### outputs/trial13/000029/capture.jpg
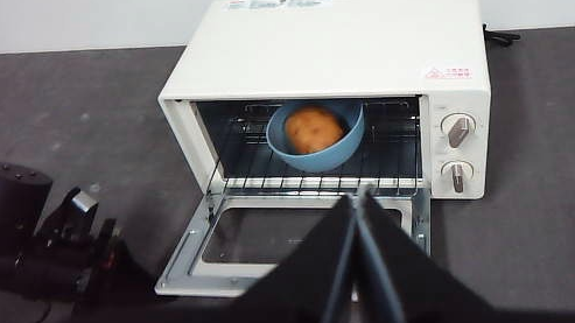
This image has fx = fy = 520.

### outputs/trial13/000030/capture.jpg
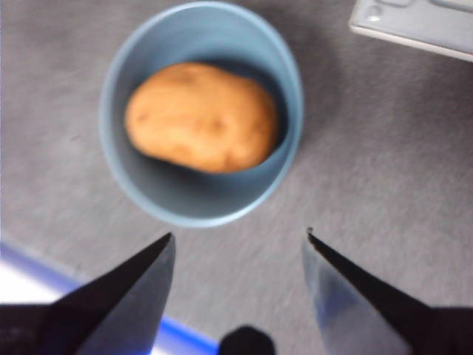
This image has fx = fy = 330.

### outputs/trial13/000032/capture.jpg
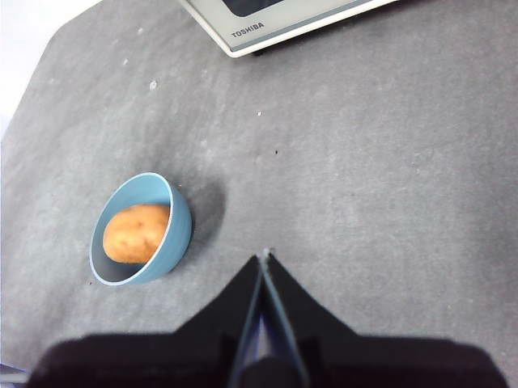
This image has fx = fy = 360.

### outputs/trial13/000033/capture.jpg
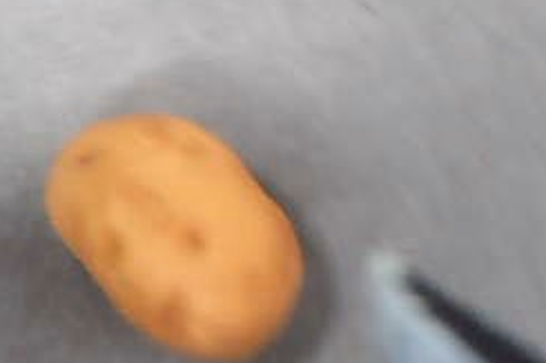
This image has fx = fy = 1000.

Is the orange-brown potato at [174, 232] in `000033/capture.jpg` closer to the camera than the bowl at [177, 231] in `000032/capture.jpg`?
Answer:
yes
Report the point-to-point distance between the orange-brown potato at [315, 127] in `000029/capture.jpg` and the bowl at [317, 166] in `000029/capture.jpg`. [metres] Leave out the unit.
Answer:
0.052
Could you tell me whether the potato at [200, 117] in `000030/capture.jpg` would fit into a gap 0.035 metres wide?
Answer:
no
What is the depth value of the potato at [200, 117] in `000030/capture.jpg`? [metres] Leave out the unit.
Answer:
0.176
